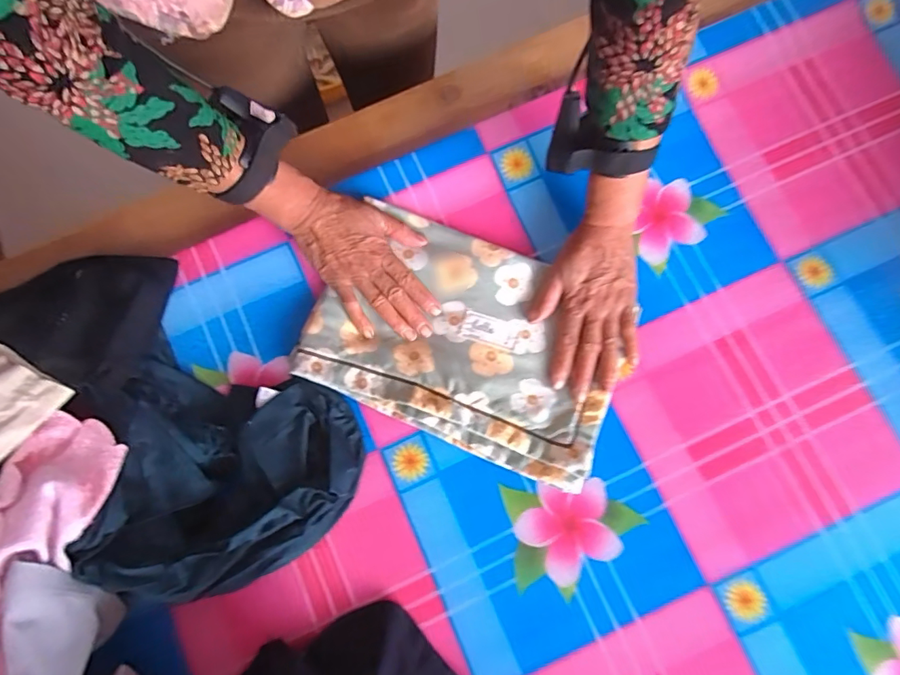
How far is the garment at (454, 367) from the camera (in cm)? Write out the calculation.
Endpoints: (319, 297), (603, 422)
Real span ≈ 32.2 cm
Span in pixels = √((603 − 319)² + (422 − 297)²) = 310 px
Focal length ≈ 500 px
Distance from the camera = focal length × real span / span in pixels = 500 × 32.2 / 310 = 51.9 cm
